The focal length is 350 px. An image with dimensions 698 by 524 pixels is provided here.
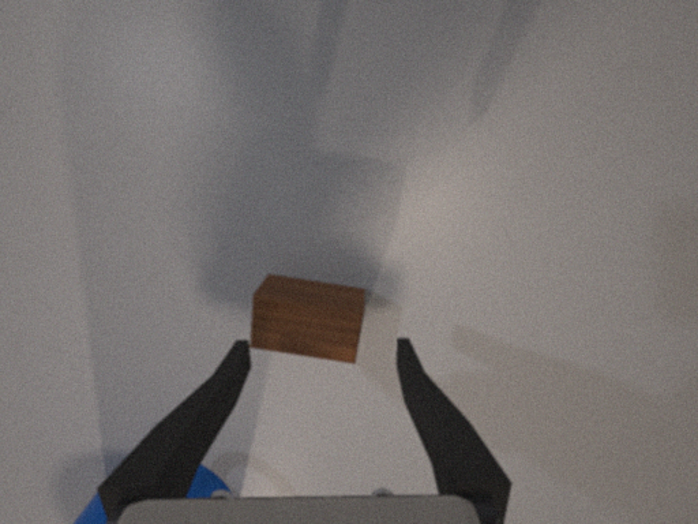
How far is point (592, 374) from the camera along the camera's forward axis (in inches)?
7.67

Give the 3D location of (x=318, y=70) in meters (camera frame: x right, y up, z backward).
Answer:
(-0.013, 0.083, -0.153)

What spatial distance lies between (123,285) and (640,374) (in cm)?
28.5

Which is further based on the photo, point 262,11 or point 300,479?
point 300,479

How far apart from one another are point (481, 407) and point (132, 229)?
214mm

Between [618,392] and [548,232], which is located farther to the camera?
[618,392]

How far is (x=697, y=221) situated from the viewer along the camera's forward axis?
0.165 meters

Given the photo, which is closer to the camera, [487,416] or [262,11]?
[262,11]

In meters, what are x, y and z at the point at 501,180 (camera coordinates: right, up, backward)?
(0.070, 0.037, -0.164)

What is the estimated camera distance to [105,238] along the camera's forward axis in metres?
0.183

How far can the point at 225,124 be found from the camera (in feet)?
0.532

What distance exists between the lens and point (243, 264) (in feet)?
0.604

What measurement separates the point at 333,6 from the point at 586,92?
112 mm

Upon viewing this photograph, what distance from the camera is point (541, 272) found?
177mm

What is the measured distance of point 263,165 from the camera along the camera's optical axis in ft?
0.549

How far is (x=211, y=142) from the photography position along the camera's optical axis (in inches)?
6.49

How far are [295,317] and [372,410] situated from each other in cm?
8.9
